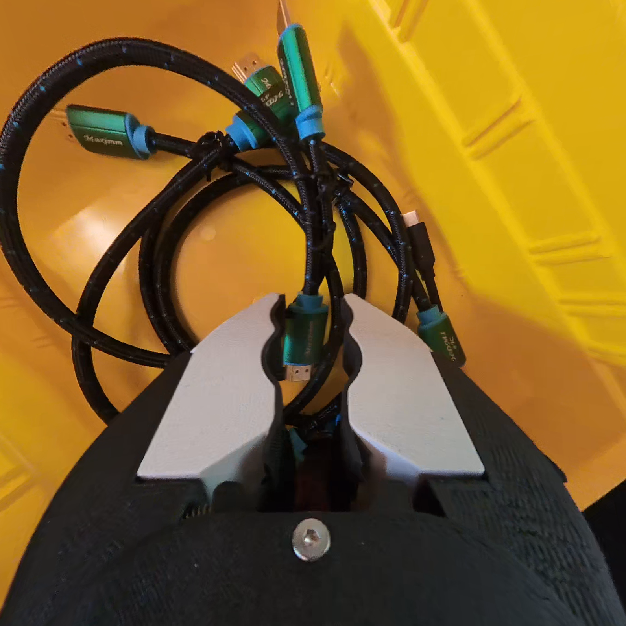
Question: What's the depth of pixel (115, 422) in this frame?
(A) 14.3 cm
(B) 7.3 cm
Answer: B

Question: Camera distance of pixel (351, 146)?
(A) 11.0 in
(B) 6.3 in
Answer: B

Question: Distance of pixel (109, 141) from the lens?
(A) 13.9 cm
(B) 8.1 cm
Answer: A

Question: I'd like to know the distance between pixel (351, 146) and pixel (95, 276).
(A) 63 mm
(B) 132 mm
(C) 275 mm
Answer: B

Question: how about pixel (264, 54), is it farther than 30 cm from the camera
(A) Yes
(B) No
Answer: B

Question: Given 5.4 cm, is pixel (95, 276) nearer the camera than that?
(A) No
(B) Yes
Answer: A

